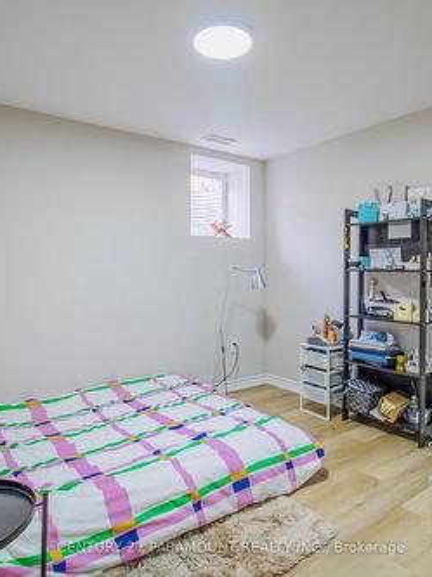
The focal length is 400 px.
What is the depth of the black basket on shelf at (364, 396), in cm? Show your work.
Endpoints: (344, 391), (384, 391)
Physical size ≈ 31.8 cm
Size in the image = 384 - 344 = 40 px
Distance = focal length * physical size / size in the image = 400 * 31.8 / 40 = 318.0 cm
